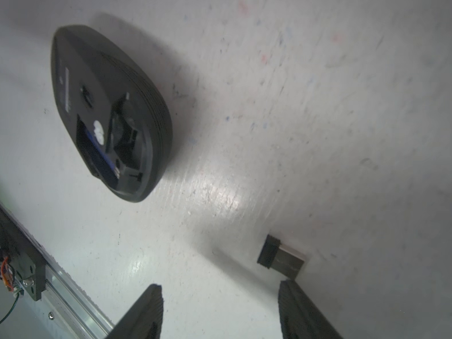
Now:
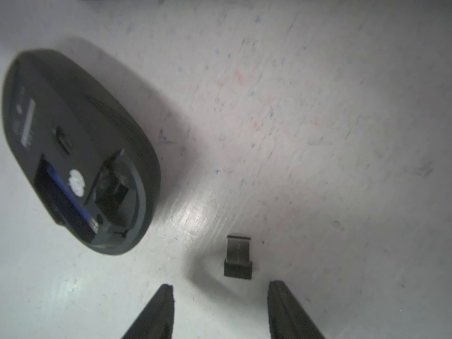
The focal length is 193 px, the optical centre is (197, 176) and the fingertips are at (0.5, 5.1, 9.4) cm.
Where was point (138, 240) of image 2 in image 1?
[153, 185]
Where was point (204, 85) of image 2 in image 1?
[209, 27]
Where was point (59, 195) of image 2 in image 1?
[94, 152]
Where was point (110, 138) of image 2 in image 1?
[118, 85]
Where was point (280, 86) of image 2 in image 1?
[289, 5]
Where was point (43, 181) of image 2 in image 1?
[83, 141]
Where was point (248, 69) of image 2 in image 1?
out of view
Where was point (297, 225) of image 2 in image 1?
[317, 168]
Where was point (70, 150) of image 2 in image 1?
[92, 103]
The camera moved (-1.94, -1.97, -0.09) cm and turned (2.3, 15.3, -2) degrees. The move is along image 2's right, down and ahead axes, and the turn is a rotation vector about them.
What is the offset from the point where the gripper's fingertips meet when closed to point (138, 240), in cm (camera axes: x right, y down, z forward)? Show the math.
Match in image 1: (153, 185)
Lens distortion: small
Corrected for the turn = (153, 185) rotated by (-2.3, -15.3, 2) degrees = (93, 192)
Disparity in y = 192 - 240 = -48 px
Pixels from centre = 192 - 176 = 16 px
Depth = (focal length · move down - pixels from centre · move ahead) / disparity = (193 · (-1.97) - 16 · (-0.09)) / (-48) = (-380.21 - (-1.44)) / (-48) = -378.77 / (-48) = 7.9 cm
Right of the camera ≈ -2.4 cm
Down from the camera ≈ 2.4 cm
Offset = (right, down, depth) - fingertips = (-2.4, 2.4, 7.9) - (0.5, 5.1, 9.4) = (-2.9, -2.7, -1.5) cm
Would closing now pinch that exact spot? no
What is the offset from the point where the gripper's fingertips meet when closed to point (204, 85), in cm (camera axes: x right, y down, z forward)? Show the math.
Match in image 1: (209, 27)
Lens distortion: small
Corrected for the turn = (209, 27) rotated by (-2.3, -15.3, 2) degrees = (162, 36)
Disparity in y = 36 - 85 = -49 px
Pixels from centre = 36 - 176 = -140 px
Depth = (focal length · move down - pixels from centre · move ahead) / disparity = (193 · (-1.97) - (-140) · (-0.09)) / (-49) = (-380.21 - 12.6) / (-49) = -392.81 / (-49) = 8.0 cm
Right of the camera ≈ 0.3 cm
Down from the camera ≈ -3.5 cm
Offset = (right, down, depth) - fingertips = (0.3, -3.5, 8.0) - (0.5, 5.1, 9.4) = (-0.2, -8.6, -1.4) cm
Would closing now pinch that exact spot? no
